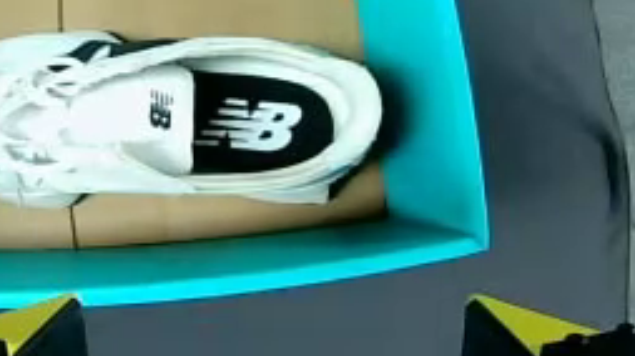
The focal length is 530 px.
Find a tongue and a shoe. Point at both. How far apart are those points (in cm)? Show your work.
Tongue: pixel (141, 111), depth ≈ 25.5 cm
Shoe: pixel (33, 121), depth ≈ 25.5 cm
Difference across the image ≈ 6.0 cm
Depth difference = 25.5 - 25.5 = 0.0 cm
Straight-line distance = sqrt(difference across the image^2 + depth difference^2) = sqrt(6.0^2 + 0.0^2) = 6.0 cm
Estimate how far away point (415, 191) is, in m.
0.298
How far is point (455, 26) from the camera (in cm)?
22.9
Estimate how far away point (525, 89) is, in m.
0.375
